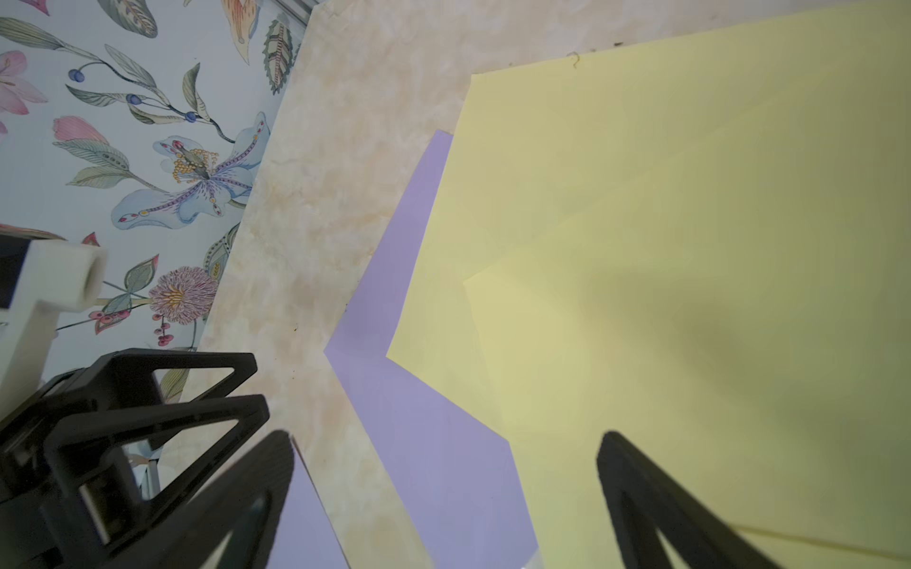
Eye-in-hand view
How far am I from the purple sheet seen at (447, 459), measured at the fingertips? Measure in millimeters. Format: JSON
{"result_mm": 101}
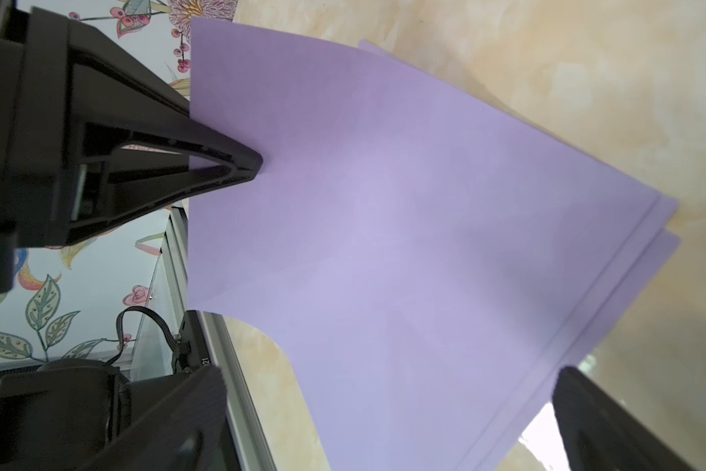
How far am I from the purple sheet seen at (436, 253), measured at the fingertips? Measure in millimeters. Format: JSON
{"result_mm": 76}
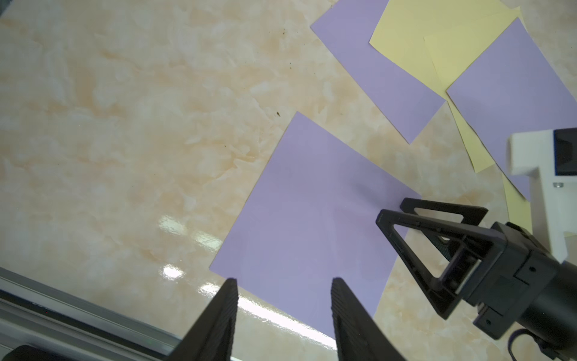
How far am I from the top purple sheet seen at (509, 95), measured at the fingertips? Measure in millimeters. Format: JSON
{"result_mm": 437}
